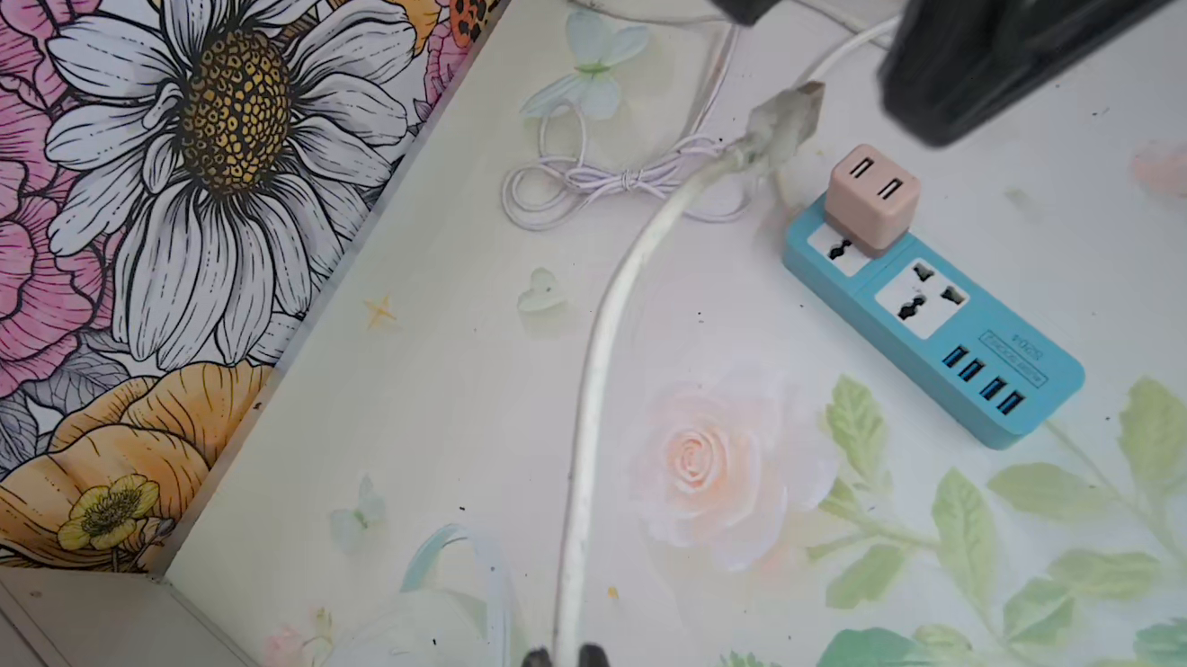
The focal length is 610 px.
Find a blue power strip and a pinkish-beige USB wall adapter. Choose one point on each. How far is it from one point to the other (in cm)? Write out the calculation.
Blue power strip: at (957, 341), depth ≈ 31.9 cm
Pinkish-beige USB wall adapter: at (872, 191), depth ≈ 31.4 cm
Offset in the image plane ≈ 8.7 cm
Depth offset = 31.9 - 31.4 = 0.5 cm
Distance = sqrt(offset in the image plane^2 + depth offset^2) = sqrt(8.7^2 + 0.5^2) = 8.7 cm
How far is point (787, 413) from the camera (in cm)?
36.3
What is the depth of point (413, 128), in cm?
55.6
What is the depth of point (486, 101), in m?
0.526
